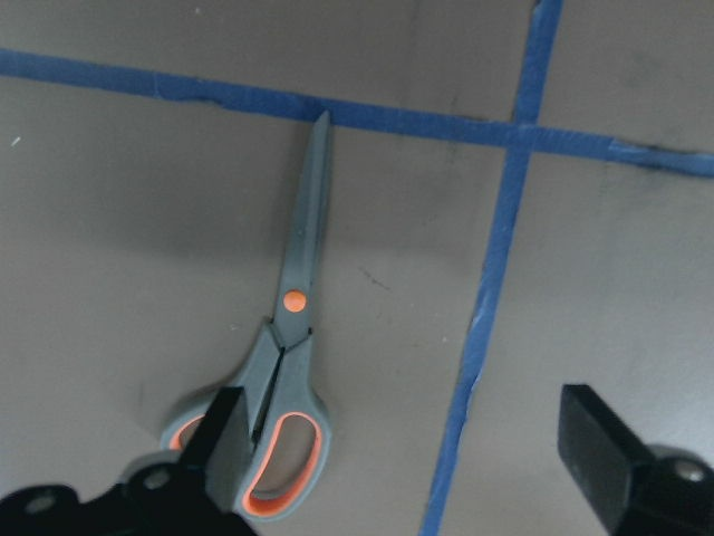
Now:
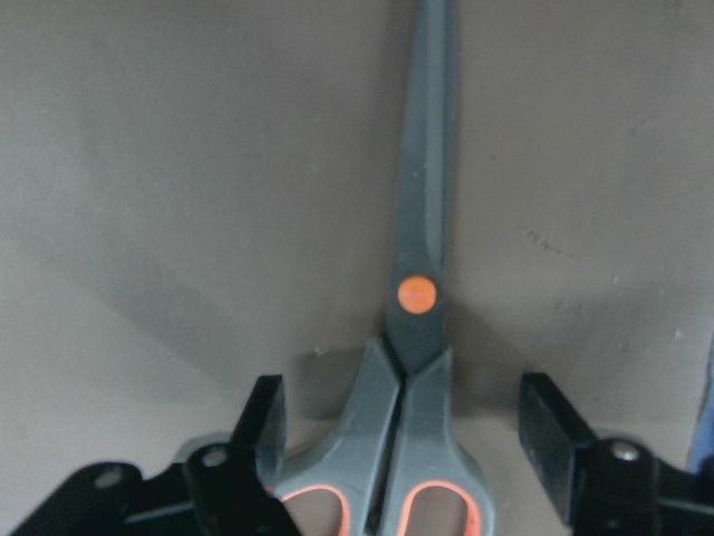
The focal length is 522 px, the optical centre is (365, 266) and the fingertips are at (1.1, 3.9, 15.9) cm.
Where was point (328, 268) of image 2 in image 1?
[243, 278]
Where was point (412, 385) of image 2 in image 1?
[287, 354]
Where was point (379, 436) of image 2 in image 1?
[265, 382]
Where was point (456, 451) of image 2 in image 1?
[310, 395]
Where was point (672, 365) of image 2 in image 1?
[441, 356]
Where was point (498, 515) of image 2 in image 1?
[333, 436]
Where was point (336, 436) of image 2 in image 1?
[237, 379]
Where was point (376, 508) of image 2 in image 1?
[257, 424]
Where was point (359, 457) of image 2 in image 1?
[251, 394]
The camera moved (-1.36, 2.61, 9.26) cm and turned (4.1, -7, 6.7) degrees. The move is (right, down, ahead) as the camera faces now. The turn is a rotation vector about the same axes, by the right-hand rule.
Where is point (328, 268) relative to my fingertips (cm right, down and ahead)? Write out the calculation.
Match in image 1: (243, 278)
Lens distortion: small
With the camera's turn undone = (243, 278) rotated by (-4.1, 7, -6.7) degrees = (312, 325)
Disparity in y = 325 - 268 = 57 px
Pixels from centre = 325 - 266 = 59 px
Depth = (focal length * move down - pixels from centre * move ahead) / disparity = (522 * 2.61 - 59 * 9.26) / 57 = (1362.42 - 546.34) / 57 = 816.08 / 57 = 14.3 cm
Right of the camera = (x - centre x) * depth / focal length = (328 - 365) * 14.3 / 522 = -1.0 cm
Down from the camera = (y - centre y) * depth / focal length = (268 - 266) * 14.3 / 522 = 0.1 cm
Offset = (right, down, depth) - fingertips = (-1.0, 0.1, 14.3) - (1.1, 3.9, 15.9) = (-2.1, -3.8, -1.6) cm
Between the fingers? no
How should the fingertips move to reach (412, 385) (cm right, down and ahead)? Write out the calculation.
Match in image 1: (287, 354)
Lens distortion: small
With the camera's turn undone = (287, 354) rotated by (-4.1, 7, -6.7) degrees = (364, 397)
Disparity in x = 364 - 412 = -48 px
Pixels from centre = 364 - 365 = -1 px
Depth = (focal length * move right - pixels from centre * move ahead) / disparity = (522 * (-1.36) - (-1) * 9.26) / (-48) = (-709.92 - (-9.26)) / (-48) = -700.66 / (-48) = 14.6 cm
Right of the camera = (x - centre x) * depth / focal length = (412 - 365) * 14.6 / 522 = 1.3 cm
Down from the camera = (y - centre y) * depth / focal length = (385 - 266) * 14.6 / 522 = 3.3 cm
Offset = (right, down, depth) - fingertips = (1.3, 3.3, 14.6) - (1.1, 3.9, 15.9) = (0.2, -0.6, -1.3) cm
Between the fingers? yes
